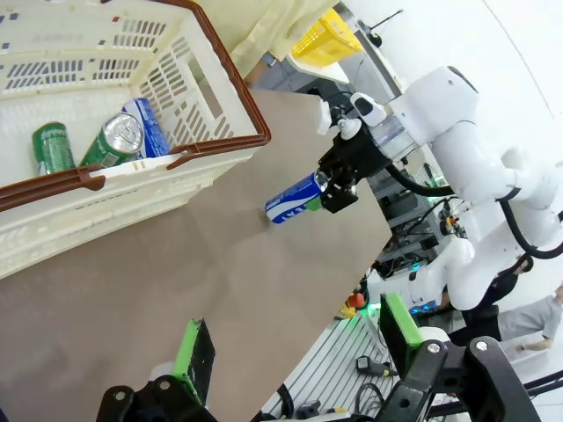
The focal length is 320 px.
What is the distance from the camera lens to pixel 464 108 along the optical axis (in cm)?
37.1

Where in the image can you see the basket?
(203,115)

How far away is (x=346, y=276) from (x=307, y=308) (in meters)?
0.205

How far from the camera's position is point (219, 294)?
1.621 feet

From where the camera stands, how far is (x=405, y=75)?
393.4 cm

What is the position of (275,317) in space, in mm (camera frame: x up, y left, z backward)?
(-166, 22, -567)

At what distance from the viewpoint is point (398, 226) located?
3.063 m

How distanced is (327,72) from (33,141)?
1305 mm

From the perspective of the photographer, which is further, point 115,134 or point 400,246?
point 400,246

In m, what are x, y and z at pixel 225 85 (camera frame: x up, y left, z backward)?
(0.189, 0.083, -0.389)

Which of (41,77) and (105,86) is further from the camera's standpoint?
(105,86)

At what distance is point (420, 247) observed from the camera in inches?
112.44

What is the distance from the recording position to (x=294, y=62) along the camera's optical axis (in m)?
1.085

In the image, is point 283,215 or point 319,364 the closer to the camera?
point 283,215

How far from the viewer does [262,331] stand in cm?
53.0

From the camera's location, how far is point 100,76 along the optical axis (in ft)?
1.340

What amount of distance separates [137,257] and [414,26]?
4.714 metres

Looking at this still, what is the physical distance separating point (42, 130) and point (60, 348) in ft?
0.870
